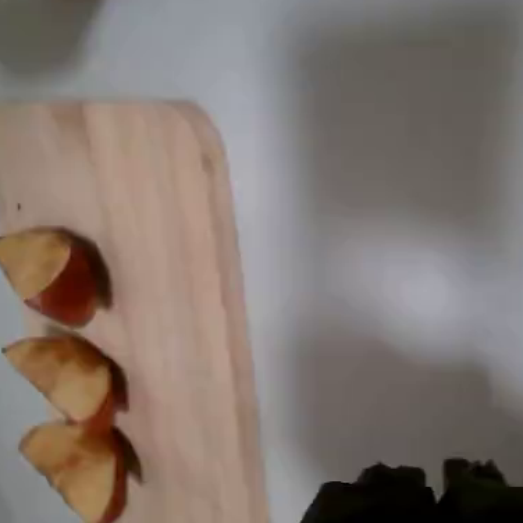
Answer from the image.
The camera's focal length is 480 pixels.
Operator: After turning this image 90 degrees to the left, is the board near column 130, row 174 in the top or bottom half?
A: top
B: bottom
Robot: B
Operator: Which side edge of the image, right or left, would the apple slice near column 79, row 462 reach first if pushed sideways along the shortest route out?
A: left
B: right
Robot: A
